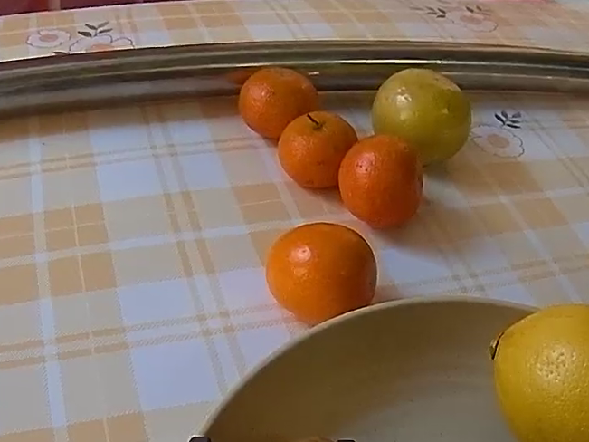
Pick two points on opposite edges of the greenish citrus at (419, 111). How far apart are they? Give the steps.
Physical size ~ 4.8 cm
Opposite edges: (382, 84), (465, 144)
Size in the image = sqrt((465 - 382)**2 + (144 - 84)**2) = 102 px
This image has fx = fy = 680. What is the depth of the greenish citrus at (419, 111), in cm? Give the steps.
Distance from the camera = focal length * physical size / size in the image = 680 * 4.8 / 102 = 32.0 cm
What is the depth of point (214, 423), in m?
0.179
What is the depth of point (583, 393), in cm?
17.1
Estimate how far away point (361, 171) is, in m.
0.262
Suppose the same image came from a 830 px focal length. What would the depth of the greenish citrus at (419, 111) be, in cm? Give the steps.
Distance from the camera = focal length * physical size / size in the image = 830 * 4.8 / 102 = 39.1 cm
